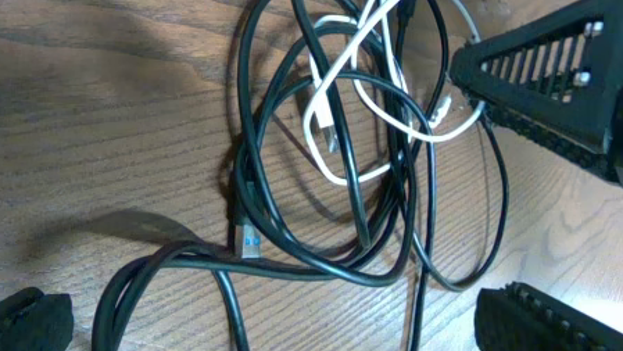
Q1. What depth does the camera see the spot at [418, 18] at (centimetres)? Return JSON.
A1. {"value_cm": 31.3}

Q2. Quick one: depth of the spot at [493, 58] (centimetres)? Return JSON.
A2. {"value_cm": 21.3}

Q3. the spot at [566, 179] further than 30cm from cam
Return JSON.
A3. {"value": true}

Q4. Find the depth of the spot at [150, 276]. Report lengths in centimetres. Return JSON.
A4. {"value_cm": 14.2}

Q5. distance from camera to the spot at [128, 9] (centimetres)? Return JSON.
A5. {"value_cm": 15.1}

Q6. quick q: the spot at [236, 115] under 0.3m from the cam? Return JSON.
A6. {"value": true}

